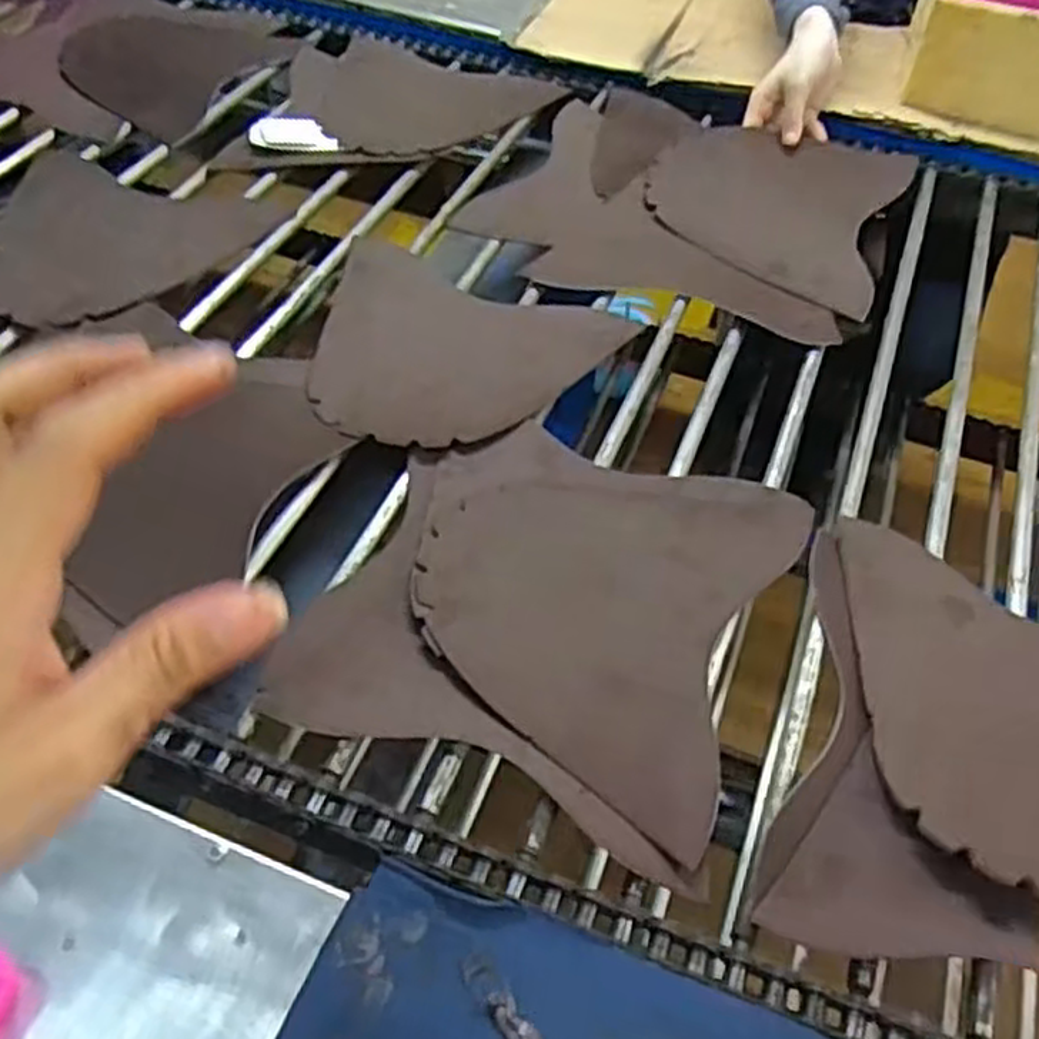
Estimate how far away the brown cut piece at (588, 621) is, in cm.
60.2
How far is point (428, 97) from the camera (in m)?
0.994
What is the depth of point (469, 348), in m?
0.742
